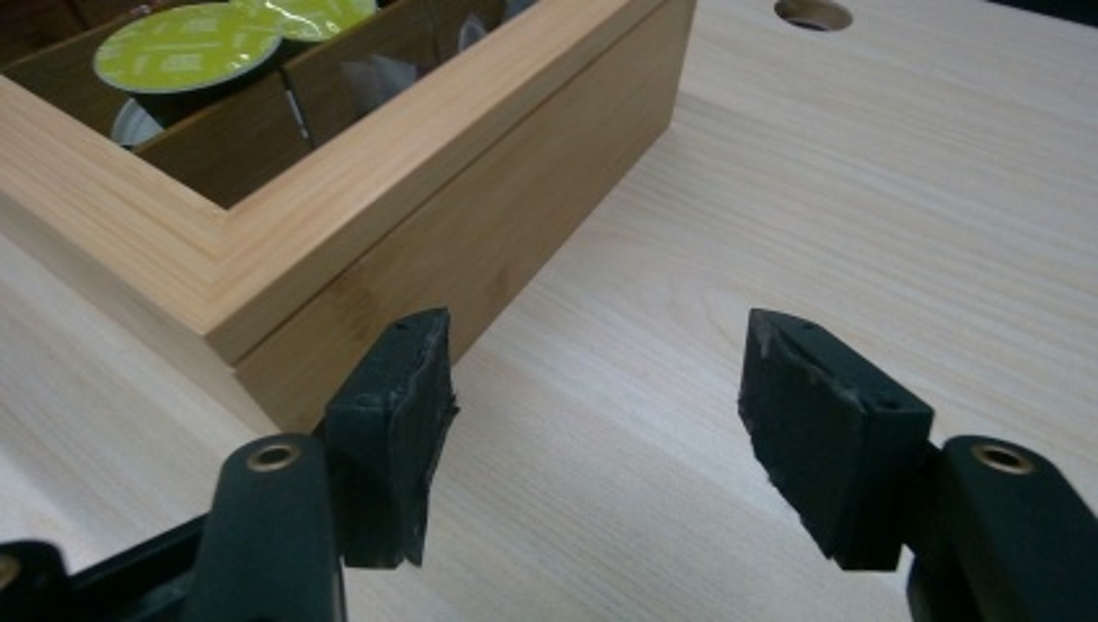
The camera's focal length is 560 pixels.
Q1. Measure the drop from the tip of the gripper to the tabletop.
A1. 7.9 cm

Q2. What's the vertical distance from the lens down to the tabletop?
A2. 17.2 cm

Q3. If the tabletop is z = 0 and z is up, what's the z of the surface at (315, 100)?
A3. 6.0 cm

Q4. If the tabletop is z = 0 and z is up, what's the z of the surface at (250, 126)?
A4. 6.4 cm

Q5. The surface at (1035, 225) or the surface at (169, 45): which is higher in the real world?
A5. the surface at (169, 45)

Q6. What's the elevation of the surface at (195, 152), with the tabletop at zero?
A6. 6.6 cm

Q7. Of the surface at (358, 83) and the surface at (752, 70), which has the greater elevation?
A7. the surface at (358, 83)

